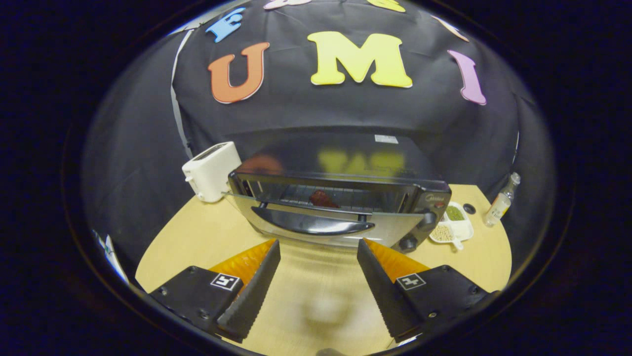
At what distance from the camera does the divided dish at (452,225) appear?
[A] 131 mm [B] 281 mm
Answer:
[B]
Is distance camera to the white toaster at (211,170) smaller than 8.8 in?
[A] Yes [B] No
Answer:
[B]
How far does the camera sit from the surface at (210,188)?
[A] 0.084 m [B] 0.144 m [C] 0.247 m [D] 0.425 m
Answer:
[D]
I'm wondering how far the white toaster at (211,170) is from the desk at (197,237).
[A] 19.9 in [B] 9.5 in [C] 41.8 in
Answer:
[B]
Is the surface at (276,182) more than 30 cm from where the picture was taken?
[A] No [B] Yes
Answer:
[A]
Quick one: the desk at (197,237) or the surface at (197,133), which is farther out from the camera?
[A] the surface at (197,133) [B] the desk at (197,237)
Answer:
[A]
